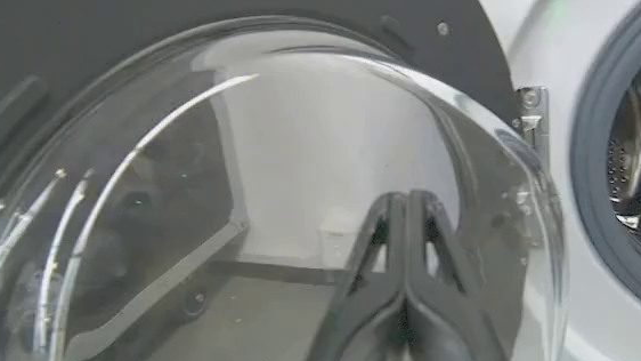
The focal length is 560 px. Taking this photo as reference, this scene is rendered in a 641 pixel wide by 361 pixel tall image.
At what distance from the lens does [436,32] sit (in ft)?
1.01

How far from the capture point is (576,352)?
0.48m

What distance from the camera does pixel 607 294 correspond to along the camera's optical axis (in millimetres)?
467

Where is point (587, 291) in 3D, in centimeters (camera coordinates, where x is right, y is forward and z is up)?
(24.0, 47.4, -10.2)

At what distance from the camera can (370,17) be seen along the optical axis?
0.895ft

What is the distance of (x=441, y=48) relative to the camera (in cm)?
31.4

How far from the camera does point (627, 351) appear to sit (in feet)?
1.56

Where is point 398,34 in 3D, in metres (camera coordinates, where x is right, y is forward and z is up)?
(0.040, 0.287, 0.075)

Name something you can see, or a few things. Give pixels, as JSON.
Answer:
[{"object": "glass bowl", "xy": [152, 295]}]

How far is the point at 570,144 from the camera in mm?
439

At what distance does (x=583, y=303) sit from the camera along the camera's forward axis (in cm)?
47.8
